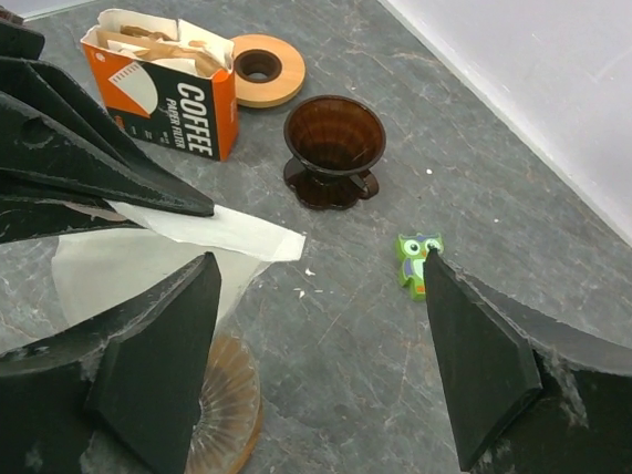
From the lens, the white paper filter at pixel 112,263 is about nineteen centimetres away.
With the gripper as reference, the white paper filter at pixel 112,263 sits to the left.
Centering the tool tip on the box at pixel 161,63 calls for a sideways translation of sixteen centimetres to the left.
Ignoring sideways offset, the box at pixel 161,63 is ahead of the fingertips along the gripper's axis by thirty-one centimetres.
